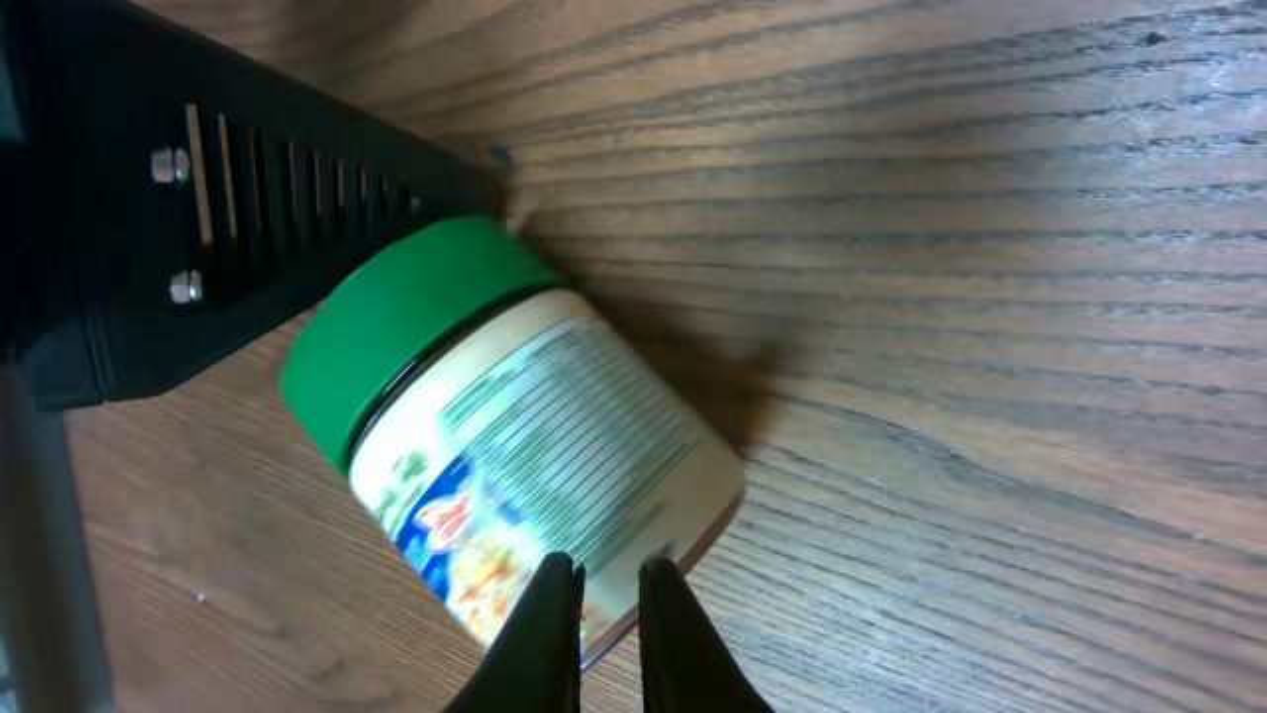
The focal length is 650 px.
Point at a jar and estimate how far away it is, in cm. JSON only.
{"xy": [517, 448], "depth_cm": 11.5}
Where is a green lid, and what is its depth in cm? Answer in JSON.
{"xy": [460, 266], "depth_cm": 12.9}
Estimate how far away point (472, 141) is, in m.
0.177
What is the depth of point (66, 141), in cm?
9.3
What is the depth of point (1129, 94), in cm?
11.1
